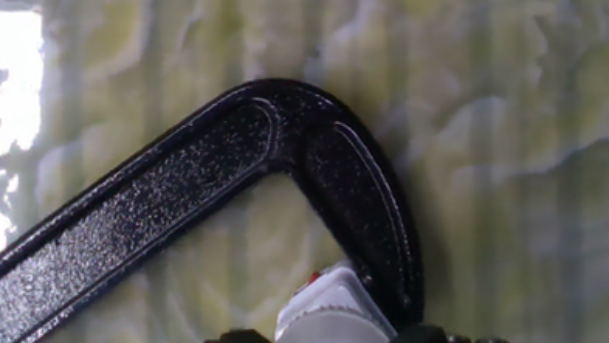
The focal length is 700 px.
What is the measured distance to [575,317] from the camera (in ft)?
1.07

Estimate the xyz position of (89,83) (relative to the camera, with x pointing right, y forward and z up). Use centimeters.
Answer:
(-10.4, 34.6, 4.3)

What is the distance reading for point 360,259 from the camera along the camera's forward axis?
0.32 metres

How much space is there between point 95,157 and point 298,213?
0.10 metres

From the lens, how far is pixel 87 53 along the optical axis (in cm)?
34.6

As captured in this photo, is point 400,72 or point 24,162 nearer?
point 400,72

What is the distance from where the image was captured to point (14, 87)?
1.149 feet

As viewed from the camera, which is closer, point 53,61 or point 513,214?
point 513,214

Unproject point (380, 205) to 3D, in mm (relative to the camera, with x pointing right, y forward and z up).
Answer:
(35, 317, -16)

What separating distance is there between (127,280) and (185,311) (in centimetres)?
3.2

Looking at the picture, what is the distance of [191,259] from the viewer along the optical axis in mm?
345

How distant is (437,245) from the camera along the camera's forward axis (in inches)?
13.03

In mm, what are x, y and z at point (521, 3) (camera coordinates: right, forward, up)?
(102, 322, 79)

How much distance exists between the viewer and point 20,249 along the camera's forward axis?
1.112 feet

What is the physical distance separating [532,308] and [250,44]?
0.18 m

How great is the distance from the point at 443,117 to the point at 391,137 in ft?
0.09

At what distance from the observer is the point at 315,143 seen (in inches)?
12.60

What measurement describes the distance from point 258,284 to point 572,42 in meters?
0.19

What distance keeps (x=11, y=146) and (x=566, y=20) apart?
0.897 ft

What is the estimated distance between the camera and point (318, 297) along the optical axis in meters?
0.30
